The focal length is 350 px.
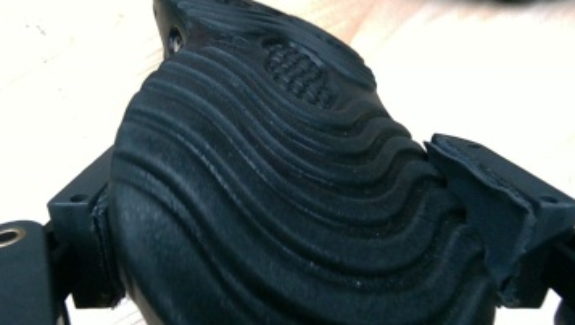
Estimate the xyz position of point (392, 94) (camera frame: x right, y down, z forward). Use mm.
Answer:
(52, -34, 178)

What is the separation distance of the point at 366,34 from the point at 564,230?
0.500ft

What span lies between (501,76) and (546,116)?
0.03 metres

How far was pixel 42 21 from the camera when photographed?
0.21m

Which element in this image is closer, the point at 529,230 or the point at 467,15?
the point at 529,230

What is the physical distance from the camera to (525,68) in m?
0.18

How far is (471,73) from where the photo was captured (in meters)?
0.18

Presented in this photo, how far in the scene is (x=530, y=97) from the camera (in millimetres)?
175

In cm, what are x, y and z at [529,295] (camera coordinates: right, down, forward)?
(5.2, 2.9, 7.8)

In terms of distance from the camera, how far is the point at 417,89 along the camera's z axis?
179 mm

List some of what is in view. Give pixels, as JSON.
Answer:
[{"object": "ridged sole", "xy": [282, 213]}]

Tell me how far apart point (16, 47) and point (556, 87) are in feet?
0.99

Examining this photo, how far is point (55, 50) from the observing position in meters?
0.20

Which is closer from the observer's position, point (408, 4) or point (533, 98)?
point (533, 98)

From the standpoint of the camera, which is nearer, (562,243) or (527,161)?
(562,243)

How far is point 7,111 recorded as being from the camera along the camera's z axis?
0.590 ft

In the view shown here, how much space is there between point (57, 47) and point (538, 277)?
249 mm

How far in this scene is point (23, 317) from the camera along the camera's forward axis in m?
0.05
